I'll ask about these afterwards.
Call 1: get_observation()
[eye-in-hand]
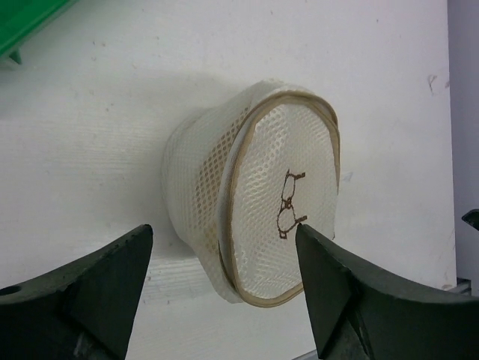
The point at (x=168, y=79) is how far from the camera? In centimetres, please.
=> 28.9cm
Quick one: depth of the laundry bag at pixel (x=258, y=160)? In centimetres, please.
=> 19.3cm
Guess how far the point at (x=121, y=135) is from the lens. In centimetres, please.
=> 26.3cm
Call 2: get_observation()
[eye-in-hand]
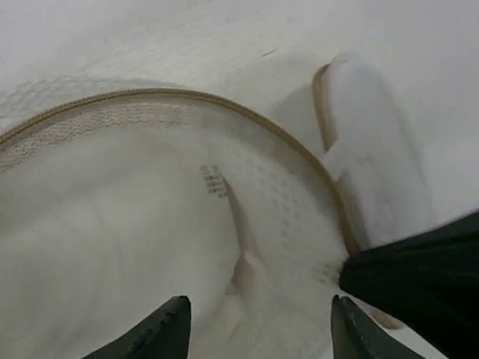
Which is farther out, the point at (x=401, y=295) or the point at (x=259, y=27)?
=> the point at (x=259, y=27)
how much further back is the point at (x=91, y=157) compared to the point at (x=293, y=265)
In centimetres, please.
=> 7.2cm
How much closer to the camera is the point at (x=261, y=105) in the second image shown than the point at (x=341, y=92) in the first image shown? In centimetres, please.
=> 14.1cm
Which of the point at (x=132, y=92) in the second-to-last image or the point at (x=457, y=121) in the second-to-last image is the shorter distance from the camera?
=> the point at (x=132, y=92) in the second-to-last image
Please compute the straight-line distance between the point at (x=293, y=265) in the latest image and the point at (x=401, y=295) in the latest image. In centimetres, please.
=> 4.6cm
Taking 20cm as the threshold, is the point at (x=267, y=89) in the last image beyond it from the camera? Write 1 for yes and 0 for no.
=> 1
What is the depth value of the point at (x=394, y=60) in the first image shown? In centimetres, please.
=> 52.4cm
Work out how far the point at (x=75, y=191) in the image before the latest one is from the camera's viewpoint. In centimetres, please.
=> 24.1cm
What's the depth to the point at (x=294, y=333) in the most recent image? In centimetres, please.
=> 19.3cm
